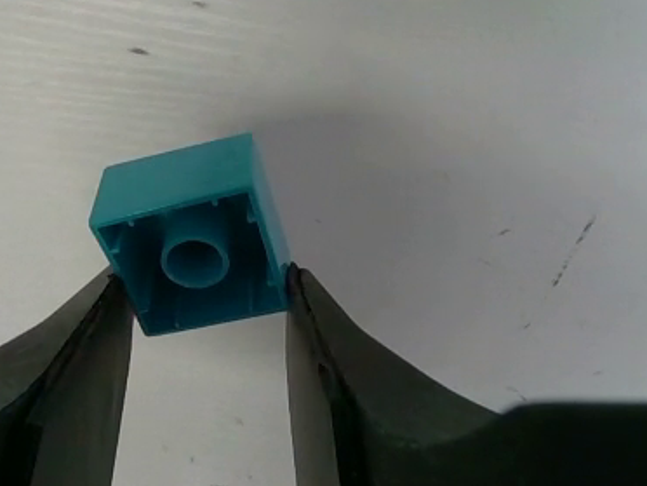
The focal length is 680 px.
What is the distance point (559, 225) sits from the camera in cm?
21.5

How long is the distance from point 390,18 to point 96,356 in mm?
121

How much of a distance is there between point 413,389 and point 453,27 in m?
0.125

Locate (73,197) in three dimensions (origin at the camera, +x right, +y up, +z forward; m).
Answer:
(-0.078, 0.014, 0.205)

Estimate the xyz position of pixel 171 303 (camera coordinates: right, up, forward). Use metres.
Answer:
(-0.030, -0.012, 0.134)

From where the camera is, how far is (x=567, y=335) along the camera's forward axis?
0.237 m

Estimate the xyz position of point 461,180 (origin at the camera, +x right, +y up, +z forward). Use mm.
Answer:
(40, 19, 206)

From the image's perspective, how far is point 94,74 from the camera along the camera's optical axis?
18.5cm

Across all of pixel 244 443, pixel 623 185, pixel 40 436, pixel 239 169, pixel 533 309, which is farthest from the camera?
pixel 244 443

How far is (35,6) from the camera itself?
0.572 feet

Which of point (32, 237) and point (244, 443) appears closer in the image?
point (32, 237)

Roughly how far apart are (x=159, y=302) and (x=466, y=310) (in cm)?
12.5

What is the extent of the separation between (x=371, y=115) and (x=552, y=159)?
54mm

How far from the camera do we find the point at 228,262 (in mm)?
123

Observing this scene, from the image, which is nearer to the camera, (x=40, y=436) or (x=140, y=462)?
(x=40, y=436)

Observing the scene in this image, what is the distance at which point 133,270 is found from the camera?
0.128m

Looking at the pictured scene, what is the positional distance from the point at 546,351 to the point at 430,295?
0.046m

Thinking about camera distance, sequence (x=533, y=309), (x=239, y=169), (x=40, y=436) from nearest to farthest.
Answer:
(x=40, y=436)
(x=239, y=169)
(x=533, y=309)

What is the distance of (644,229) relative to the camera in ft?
0.712

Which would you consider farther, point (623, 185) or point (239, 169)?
point (623, 185)

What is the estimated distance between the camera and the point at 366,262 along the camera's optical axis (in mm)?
220

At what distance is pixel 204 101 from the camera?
190mm
